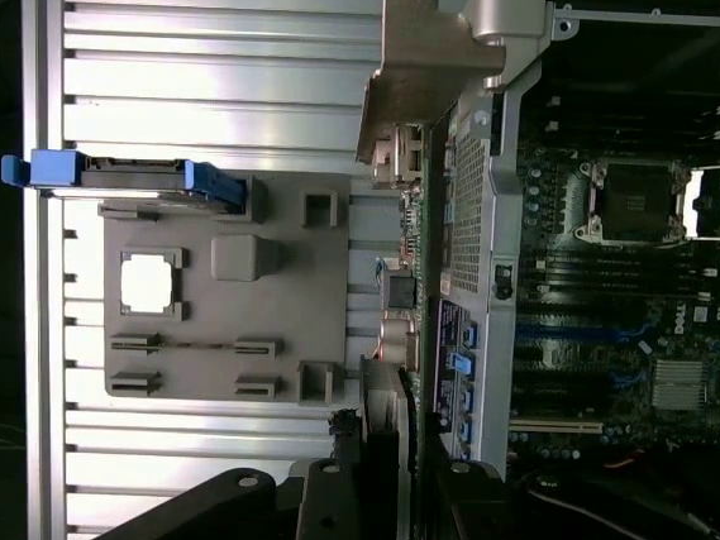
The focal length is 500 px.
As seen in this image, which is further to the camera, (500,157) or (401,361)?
(500,157)

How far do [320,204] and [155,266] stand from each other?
15.4 cm

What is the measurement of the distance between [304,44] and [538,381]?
0.362 meters

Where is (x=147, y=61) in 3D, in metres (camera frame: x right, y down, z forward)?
(-0.189, -0.186, 0.446)

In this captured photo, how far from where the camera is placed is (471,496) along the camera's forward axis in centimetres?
9.6

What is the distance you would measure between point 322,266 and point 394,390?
319 millimetres

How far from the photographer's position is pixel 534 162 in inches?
16.98

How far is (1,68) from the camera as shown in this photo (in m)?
1.256

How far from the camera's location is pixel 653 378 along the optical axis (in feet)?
1.429

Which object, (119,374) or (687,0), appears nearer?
(687,0)

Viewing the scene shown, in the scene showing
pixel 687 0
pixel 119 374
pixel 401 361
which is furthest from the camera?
pixel 119 374

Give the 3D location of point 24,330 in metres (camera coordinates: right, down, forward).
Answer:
(-0.311, 0.056, 0.454)

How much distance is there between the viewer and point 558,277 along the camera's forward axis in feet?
1.421

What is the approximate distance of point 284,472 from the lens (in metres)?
0.460

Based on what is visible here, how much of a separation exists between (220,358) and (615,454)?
1.177 ft

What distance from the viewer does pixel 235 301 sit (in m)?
0.448

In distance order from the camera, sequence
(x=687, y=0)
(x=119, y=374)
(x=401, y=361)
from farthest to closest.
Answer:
1. (x=119, y=374)
2. (x=687, y=0)
3. (x=401, y=361)

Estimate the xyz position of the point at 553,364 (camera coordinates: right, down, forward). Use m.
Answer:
(0.172, 0.084, 0.438)

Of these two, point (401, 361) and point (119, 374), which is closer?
point (401, 361)

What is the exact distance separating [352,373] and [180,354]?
0.157 meters

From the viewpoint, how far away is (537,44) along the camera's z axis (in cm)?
28.2

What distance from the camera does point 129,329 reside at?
44.2cm

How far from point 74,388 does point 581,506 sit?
0.483 meters
